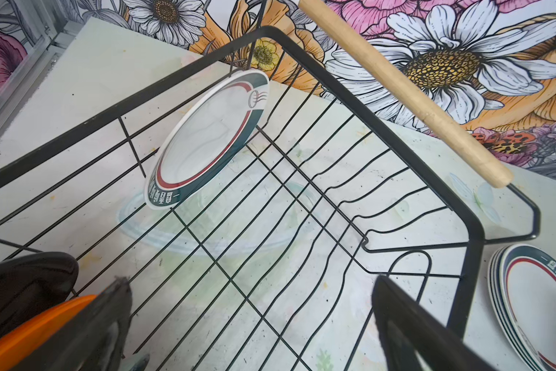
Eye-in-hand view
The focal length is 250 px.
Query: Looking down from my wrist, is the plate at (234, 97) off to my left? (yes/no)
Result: yes
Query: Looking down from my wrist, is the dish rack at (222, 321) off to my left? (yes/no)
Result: yes
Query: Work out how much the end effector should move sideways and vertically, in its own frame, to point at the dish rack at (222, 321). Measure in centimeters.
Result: 3.3 centimeters left and 20.2 centimeters down
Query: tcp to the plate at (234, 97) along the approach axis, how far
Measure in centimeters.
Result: 19.0 centimeters
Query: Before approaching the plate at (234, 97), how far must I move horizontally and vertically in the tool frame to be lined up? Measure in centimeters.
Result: 1.7 centimeters left and 2.1 centimeters up
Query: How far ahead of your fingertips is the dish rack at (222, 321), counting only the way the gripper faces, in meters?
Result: 0.110 meters
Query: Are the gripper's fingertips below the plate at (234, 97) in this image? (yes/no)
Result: yes
